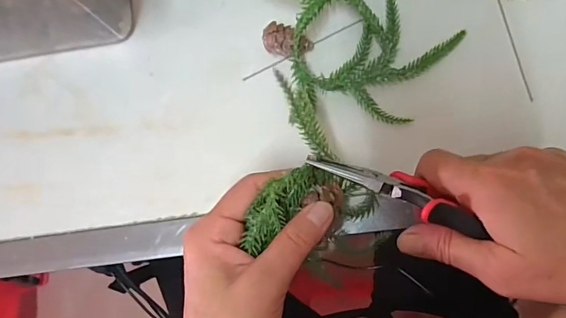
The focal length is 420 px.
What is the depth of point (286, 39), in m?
0.30
